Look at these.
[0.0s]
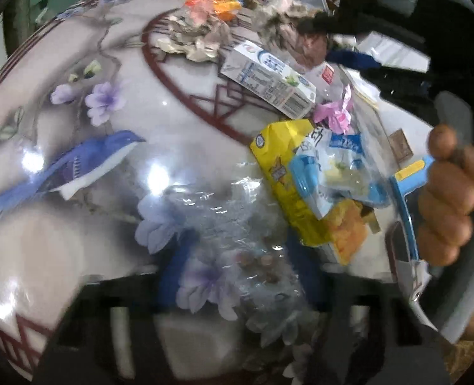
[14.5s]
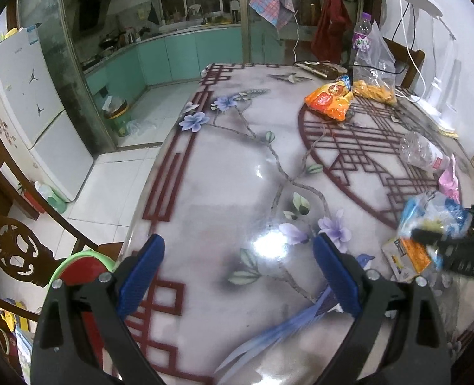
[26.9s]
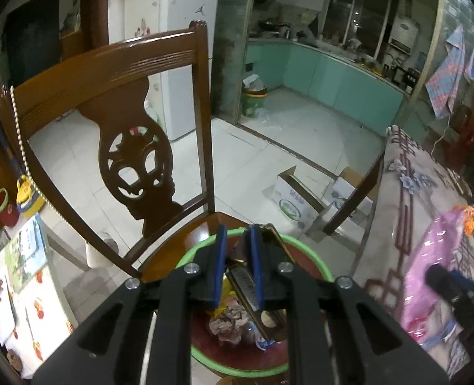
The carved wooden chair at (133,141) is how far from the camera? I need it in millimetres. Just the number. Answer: 324
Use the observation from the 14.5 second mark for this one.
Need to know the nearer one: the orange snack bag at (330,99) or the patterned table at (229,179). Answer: patterned table
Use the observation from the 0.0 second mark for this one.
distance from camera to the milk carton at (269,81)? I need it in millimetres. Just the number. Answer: 187
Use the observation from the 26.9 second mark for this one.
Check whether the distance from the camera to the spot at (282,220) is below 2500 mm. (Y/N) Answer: Y
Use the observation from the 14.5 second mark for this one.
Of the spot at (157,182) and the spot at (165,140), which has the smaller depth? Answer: spot at (157,182)
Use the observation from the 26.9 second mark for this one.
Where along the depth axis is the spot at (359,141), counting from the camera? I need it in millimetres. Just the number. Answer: 1858
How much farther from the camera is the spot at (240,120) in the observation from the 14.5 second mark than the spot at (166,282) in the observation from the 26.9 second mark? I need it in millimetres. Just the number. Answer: 277
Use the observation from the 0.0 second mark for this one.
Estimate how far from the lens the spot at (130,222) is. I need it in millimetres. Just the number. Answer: 115
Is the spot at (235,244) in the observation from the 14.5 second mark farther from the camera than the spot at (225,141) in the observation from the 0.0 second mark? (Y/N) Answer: Y
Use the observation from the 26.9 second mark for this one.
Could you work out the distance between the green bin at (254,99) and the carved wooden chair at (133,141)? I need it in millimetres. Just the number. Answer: 1615
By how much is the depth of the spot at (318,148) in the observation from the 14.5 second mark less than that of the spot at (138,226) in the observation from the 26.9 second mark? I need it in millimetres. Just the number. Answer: 718
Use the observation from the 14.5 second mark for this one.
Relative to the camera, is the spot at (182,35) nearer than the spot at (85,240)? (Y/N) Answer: N
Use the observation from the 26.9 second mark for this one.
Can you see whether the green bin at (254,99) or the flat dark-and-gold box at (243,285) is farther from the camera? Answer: green bin
